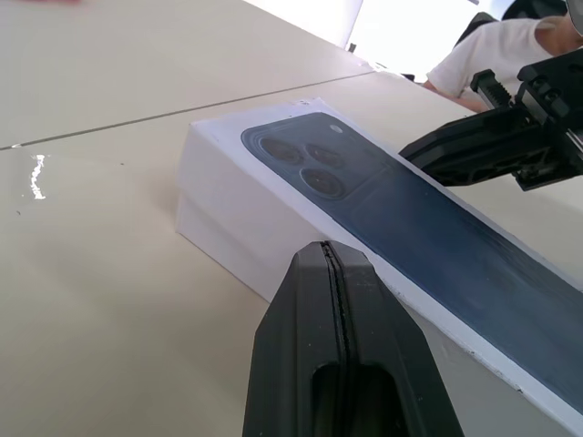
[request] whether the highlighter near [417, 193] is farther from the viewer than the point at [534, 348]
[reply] This image doesn't seem to have a highlighter in it.
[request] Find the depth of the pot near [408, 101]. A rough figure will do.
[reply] This image doesn't seem to have a pot in it.
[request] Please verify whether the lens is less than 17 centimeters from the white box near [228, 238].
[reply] Yes.
